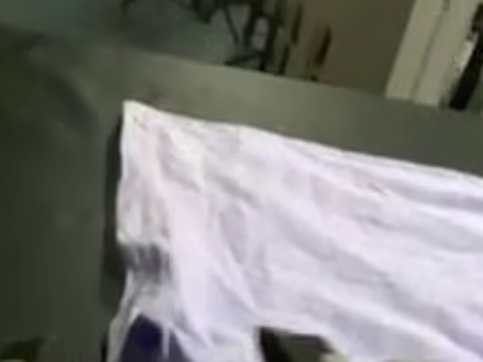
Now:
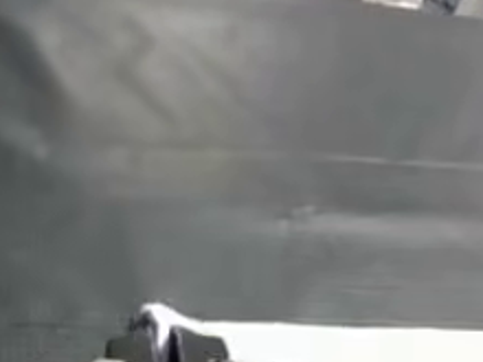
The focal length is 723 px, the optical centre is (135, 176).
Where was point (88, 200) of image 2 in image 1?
[106, 173]
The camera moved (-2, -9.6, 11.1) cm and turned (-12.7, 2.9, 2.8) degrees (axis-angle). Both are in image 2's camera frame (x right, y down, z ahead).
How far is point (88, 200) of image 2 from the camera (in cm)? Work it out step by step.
In image 1: (106, 173)
Lens distortion: small
With the camera's turn undone = (106, 173) rotated by (12.7, -2.9, -2.8) degrees = (64, 12)
Disparity in y = 12 - 200 = -188 px
Pixels from centre = 12 - 176 = -164 px
Depth = (focal length * move down - pixels from centre * move ahead) / disparity = (723 * (-9.6) - (-164) * 11.1) / (-188) = (-6940.8 - (-1820.4)) / (-188) = -5120.4 / (-188) = 27.2 cm
